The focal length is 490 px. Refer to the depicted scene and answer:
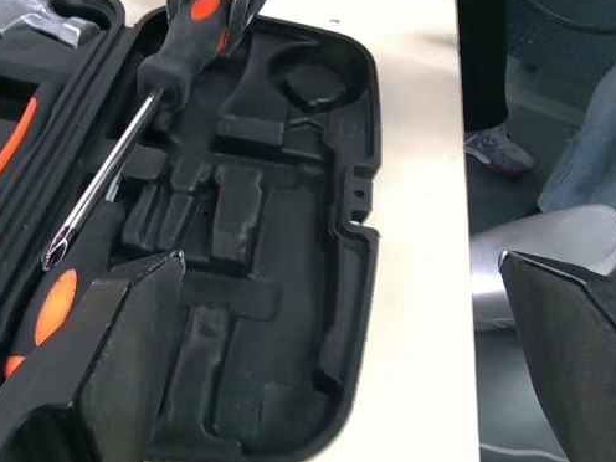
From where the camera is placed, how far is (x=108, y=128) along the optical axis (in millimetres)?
240

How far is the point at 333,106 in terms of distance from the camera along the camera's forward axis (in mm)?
278

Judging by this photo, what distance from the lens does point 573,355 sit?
77 mm

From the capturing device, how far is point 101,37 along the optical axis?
26.4cm

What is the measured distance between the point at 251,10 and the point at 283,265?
0.417 feet

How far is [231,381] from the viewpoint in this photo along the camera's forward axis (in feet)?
0.628

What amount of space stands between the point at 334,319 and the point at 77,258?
0.106 meters

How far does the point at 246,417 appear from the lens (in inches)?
7.24

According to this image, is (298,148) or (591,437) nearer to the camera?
(591,437)

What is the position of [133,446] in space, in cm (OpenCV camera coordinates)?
(-2.6, 3.2, 7.2)

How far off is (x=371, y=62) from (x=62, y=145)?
171mm

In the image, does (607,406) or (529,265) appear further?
(529,265)

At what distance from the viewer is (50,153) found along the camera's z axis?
21.8cm

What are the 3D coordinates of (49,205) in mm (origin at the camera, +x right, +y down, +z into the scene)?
(-109, -11, 205)

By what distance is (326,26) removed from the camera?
351 mm

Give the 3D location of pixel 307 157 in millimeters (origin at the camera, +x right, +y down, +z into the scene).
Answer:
(0, -39, 258)

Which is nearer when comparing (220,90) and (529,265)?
(529,265)

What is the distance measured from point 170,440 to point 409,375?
102 millimetres

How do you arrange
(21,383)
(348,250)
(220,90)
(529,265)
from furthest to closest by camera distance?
(220,90), (348,250), (529,265), (21,383)

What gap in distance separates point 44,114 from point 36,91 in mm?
32

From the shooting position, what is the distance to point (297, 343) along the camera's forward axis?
206mm

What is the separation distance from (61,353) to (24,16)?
0.282 meters

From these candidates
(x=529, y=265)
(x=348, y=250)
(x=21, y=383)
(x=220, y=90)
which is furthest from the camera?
(x=220, y=90)
